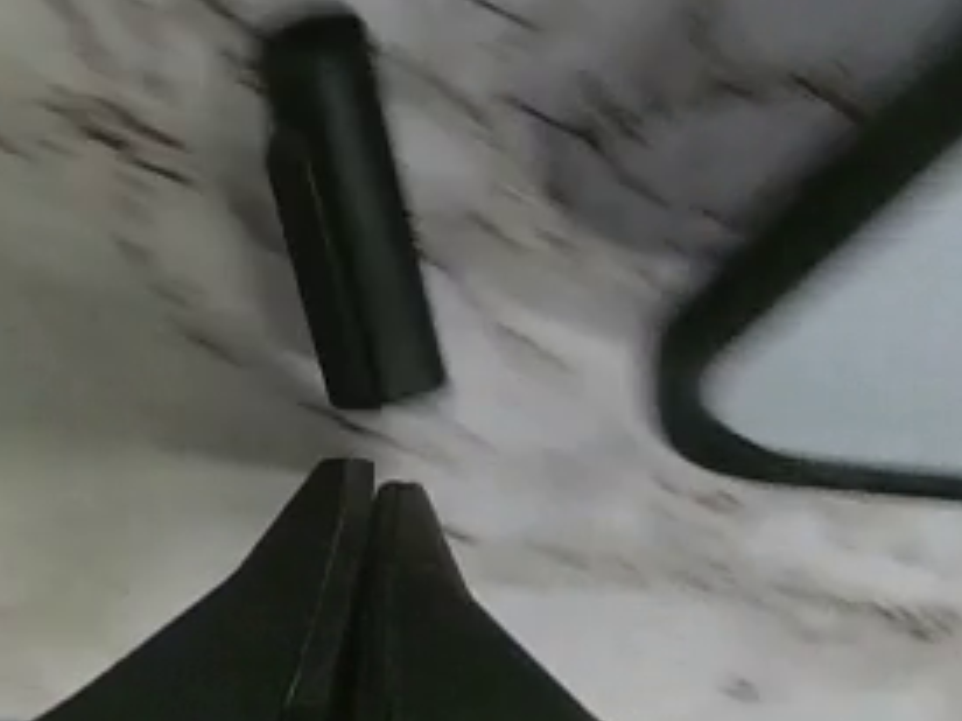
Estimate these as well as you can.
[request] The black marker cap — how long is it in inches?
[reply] 1.6 in
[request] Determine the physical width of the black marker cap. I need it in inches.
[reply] 0.5 in
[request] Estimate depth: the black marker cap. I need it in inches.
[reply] 5.2 in
